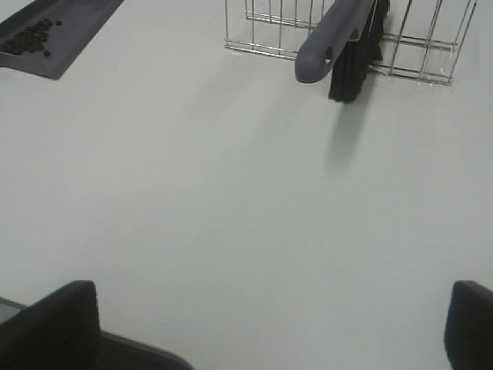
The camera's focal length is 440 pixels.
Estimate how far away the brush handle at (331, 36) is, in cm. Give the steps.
Actual size ≈ 3.1 cm
Opposite edges: (317, 26), (344, 46)
Size in the image = √((344 - 317)² + (46 - 26)²) = 34 px
Depth = focal length × actual size / size in the image = 440 × 3.1 / 34 = 40.1 cm
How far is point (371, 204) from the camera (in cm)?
44.1
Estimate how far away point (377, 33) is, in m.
0.577
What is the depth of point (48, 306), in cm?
9.8
